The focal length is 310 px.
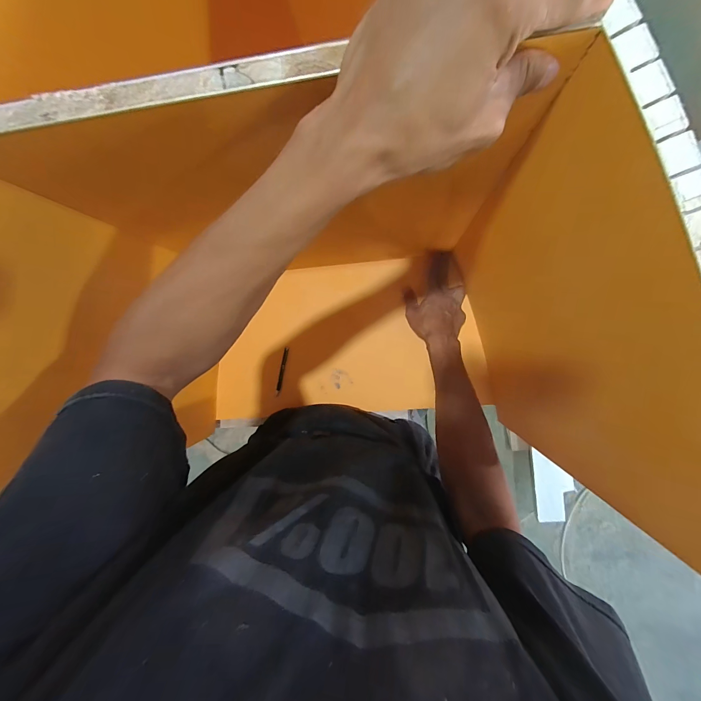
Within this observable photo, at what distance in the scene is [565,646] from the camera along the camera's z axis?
235 mm

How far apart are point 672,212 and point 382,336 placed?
1.528 ft

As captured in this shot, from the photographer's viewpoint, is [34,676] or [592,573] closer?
[34,676]

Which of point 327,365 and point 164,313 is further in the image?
point 327,365

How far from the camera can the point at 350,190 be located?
0.574 feet

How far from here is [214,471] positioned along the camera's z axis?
0.32 metres

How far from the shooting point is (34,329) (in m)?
0.31

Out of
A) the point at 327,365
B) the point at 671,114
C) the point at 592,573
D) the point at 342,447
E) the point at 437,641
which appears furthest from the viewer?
the point at 592,573

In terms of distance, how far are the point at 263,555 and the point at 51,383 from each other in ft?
1.01

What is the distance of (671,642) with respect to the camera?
1.29m

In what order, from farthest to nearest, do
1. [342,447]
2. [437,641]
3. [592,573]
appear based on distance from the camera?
1. [592,573]
2. [342,447]
3. [437,641]

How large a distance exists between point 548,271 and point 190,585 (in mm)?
390

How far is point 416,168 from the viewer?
0.17 m

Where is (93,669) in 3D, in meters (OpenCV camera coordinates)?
(-0.122, 0.151, 0.148)

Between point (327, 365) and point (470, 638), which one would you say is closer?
point (470, 638)

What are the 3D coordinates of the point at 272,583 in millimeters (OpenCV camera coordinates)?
(-50, 151, 203)

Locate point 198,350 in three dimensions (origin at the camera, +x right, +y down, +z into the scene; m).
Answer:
(-0.123, 0.000, 0.254)

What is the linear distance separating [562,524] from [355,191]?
1659mm

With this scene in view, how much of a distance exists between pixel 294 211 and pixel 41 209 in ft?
0.91

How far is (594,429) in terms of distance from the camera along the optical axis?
0.30m

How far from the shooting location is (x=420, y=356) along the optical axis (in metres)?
0.60

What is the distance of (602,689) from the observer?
21.0 cm

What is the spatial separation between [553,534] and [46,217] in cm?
178.2
